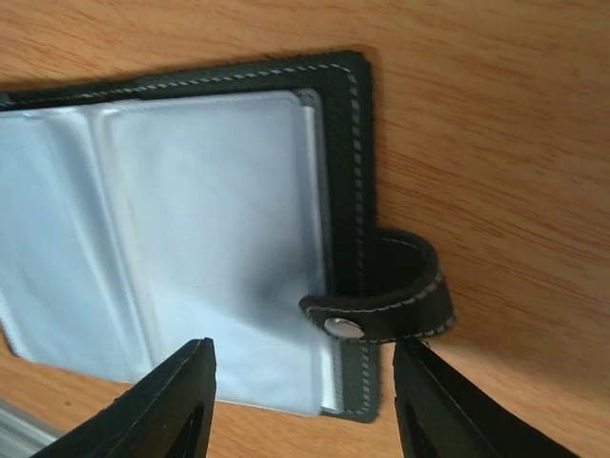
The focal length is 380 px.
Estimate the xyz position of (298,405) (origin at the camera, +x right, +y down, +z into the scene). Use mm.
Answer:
(-1, 57, 119)

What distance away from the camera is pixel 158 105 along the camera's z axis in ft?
0.31

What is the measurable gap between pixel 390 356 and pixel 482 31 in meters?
0.08

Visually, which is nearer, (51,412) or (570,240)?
(570,240)

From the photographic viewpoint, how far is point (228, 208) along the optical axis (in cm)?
9.9

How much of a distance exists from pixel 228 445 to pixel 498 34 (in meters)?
0.16

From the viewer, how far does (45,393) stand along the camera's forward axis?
171 mm

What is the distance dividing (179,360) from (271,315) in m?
0.03

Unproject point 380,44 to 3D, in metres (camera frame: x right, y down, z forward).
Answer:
(0.017, -0.038, 0.079)

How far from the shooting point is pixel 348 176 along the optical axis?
0.288ft

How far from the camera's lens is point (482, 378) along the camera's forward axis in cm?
10.1

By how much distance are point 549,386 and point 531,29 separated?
0.282ft

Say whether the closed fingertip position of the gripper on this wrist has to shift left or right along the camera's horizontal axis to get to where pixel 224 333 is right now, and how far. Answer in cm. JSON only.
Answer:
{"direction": "left", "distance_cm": 2.5}

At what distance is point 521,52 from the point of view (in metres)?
0.07

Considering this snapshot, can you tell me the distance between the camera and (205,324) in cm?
11.8

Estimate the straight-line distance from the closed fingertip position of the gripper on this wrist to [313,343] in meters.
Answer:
0.01

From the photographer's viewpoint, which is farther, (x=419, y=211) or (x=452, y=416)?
(x=419, y=211)

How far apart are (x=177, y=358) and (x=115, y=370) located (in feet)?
0.26

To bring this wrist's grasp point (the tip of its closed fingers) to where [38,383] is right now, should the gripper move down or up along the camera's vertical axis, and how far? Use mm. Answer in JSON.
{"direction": "down", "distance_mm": 38}

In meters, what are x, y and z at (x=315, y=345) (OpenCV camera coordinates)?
(0.004, 0.035, 0.109)

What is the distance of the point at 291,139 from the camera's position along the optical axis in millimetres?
87

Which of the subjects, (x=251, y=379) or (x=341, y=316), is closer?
(x=341, y=316)

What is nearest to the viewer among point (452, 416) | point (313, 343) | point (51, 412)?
point (452, 416)

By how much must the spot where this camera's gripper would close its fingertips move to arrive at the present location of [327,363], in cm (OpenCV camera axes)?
(0.7, 0.7, 1.6)

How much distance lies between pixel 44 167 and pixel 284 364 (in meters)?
0.09

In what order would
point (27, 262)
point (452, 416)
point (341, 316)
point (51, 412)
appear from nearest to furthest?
point (452, 416)
point (341, 316)
point (27, 262)
point (51, 412)

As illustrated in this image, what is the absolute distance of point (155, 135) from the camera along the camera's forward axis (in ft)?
0.32
